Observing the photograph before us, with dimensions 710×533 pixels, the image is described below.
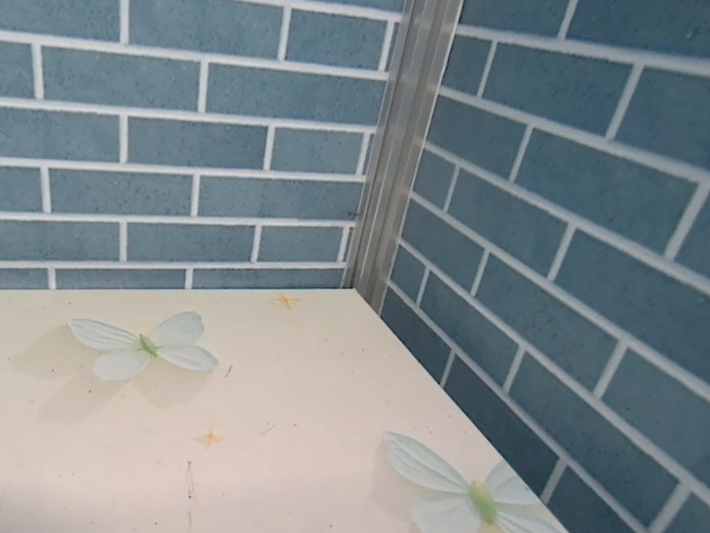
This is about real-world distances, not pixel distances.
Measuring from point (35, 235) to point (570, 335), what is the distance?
0.407m

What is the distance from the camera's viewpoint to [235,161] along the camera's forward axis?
475 millimetres

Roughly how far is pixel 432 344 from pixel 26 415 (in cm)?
34.4

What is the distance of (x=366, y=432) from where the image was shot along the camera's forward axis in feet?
1.208

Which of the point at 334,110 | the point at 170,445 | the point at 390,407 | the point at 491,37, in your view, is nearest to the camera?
the point at 170,445

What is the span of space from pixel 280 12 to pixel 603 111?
23.0 cm

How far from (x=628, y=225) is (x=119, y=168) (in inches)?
13.88

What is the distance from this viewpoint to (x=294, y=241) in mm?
531

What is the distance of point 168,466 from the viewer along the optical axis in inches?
11.39

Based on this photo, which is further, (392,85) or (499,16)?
(392,85)

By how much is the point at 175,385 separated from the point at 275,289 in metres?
0.198

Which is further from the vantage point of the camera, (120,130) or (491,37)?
(491,37)

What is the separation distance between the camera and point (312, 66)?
0.474 m

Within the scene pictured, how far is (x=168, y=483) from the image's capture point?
27.9 centimetres

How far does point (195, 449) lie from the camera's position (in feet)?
1.011

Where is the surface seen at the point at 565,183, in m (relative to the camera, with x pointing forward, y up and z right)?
(0.409, 0.046, 0.130)

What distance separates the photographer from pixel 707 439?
318 mm

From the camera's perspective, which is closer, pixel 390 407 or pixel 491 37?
pixel 390 407

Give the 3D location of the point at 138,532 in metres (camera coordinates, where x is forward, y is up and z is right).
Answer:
(0.243, -0.124, -0.107)

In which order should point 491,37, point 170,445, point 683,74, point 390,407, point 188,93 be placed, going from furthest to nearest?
point 491,37, point 188,93, point 390,407, point 683,74, point 170,445

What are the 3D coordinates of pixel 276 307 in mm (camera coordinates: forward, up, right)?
(478, -34, -71)

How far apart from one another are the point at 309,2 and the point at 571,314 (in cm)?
28.5

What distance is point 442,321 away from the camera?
502mm
